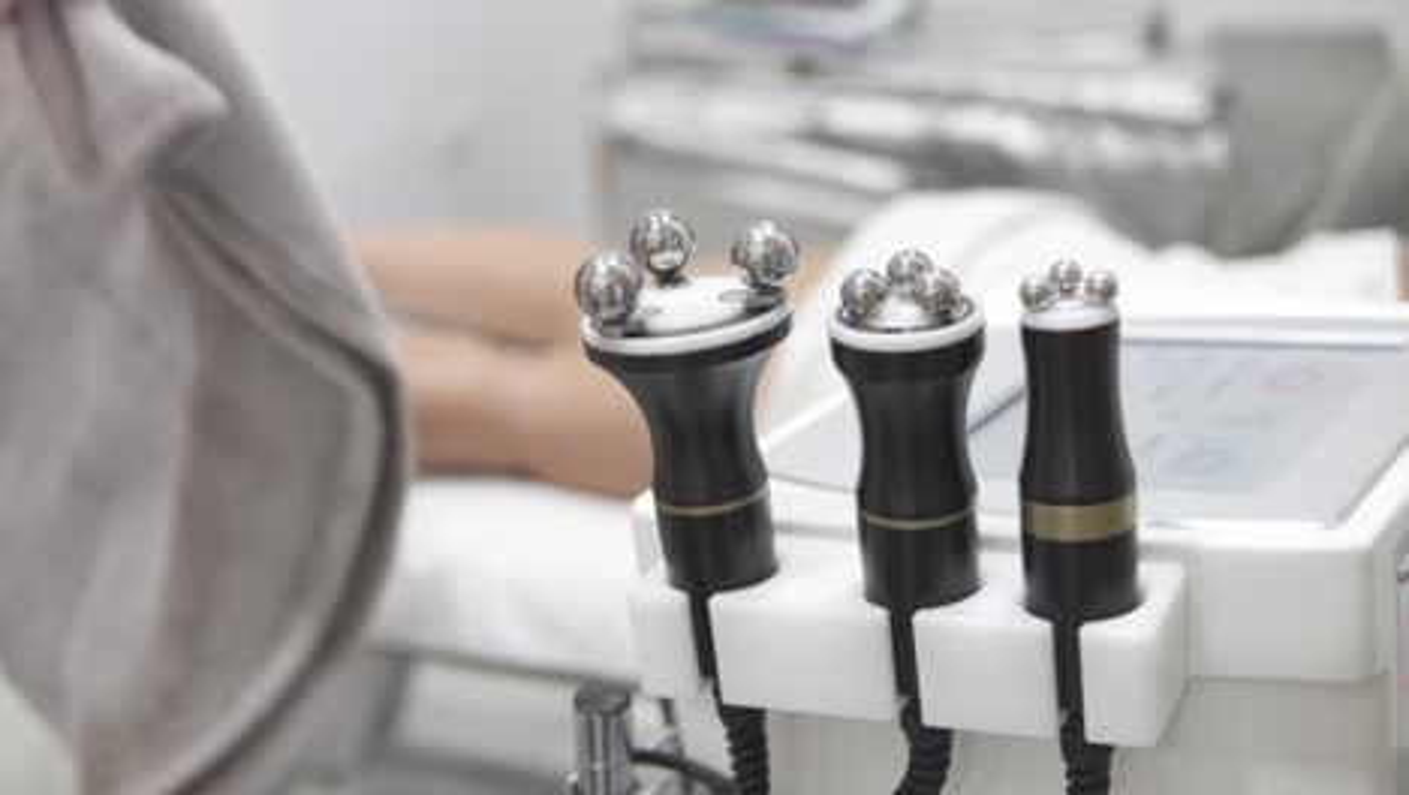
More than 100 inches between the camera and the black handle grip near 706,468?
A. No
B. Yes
A
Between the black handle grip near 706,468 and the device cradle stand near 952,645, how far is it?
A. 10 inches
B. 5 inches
B
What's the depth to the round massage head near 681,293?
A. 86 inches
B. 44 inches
B
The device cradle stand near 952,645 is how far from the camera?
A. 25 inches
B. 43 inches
B
